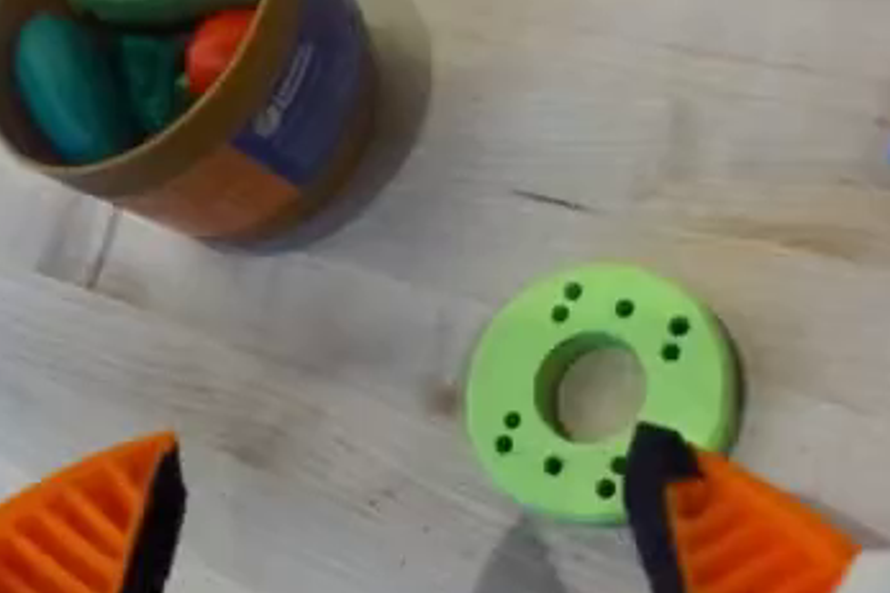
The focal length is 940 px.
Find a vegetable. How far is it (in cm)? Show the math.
Pixel: (70, 85)
Endpoints: (28, 109), (111, 68)
Span in pixels = √((111 − 28)² + (109 − 68)²) = 93 px
Real span ≈ 3.5 cm
Depth = focal length × real span ÷ span in pixels = 940 × 3.5 ÷ 93 = 35.4 cm
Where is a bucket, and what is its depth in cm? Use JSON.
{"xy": [252, 160], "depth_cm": 34.1}
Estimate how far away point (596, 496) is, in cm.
30.1
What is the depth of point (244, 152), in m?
0.335
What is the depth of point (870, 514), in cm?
28.2
